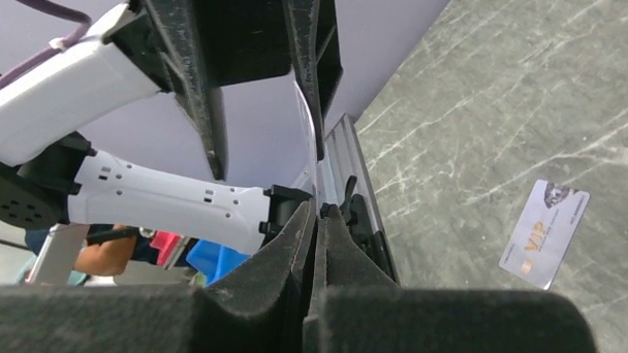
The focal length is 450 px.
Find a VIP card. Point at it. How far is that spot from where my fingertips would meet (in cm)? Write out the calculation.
Where the fingertips would meet: pixel (320, 212), depth ≈ 14.9 cm
VIP card: pixel (545, 233), depth ≈ 37.2 cm
Ahead = object depth - fingertip depth = 37.2 - 14.9 = 22.3 cm
Right of the fingertips ≈ 17.9 cm
Down from the fingertips ≈ 4.6 cm
Distance = √(ahead² + right² + down²) = √(22.3² + 17.9² + 4.6²) = 29.0 cm
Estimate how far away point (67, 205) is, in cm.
43.1
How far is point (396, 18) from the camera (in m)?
0.689
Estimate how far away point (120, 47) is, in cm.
30.6
